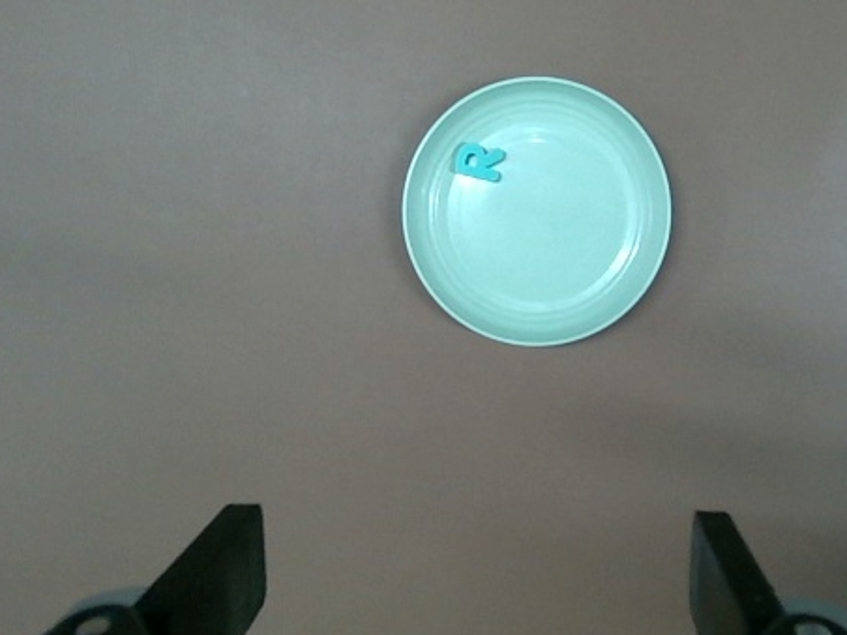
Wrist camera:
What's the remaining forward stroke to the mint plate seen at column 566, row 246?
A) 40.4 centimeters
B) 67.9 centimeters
A
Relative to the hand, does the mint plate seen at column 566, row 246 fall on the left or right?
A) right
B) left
A
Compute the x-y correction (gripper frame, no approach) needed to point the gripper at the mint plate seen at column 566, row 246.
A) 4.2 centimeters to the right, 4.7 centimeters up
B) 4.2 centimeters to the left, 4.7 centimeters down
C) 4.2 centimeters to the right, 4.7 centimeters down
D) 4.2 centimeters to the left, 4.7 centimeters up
A
